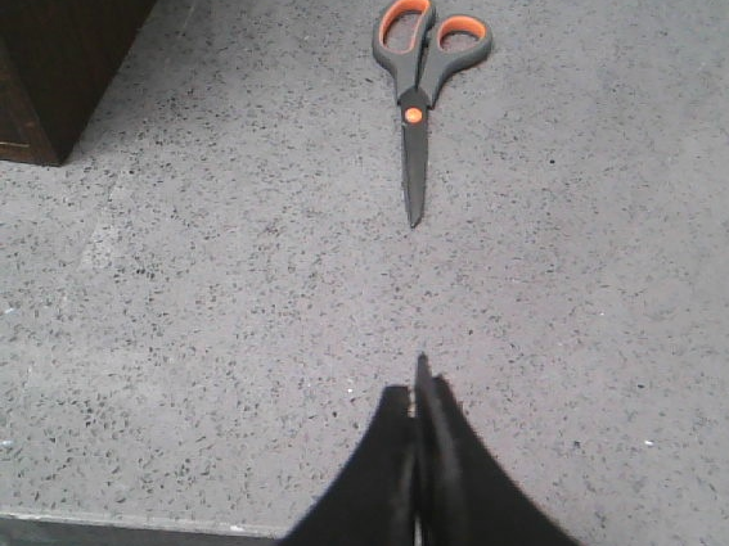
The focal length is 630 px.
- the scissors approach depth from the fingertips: 31.9 cm
